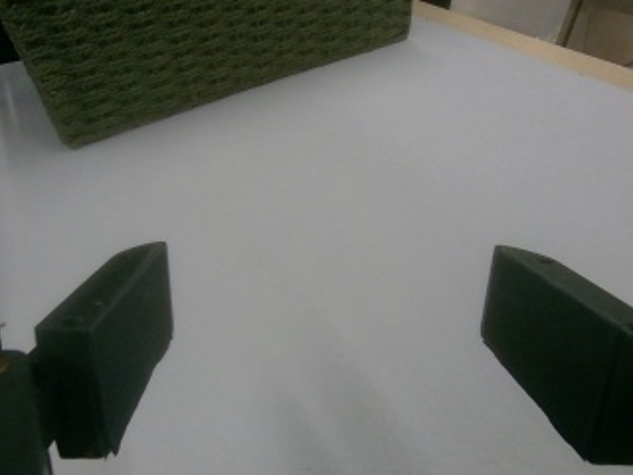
### Kindly provide the distance between the surface at [453, 384] and the surface at [113, 111]. [cm] Round it.
32 centimeters

### Given the surface at [109, 331] and the surface at [434, 151], return the one farther from the camera.
The surface at [434, 151]

### How far is it from the surface at [109, 331] over to the surface at [604, 159]? [cm] Round it.
34 centimeters

### The surface at [604, 159] is how far from the camera? [cm] Round it.
31 centimeters

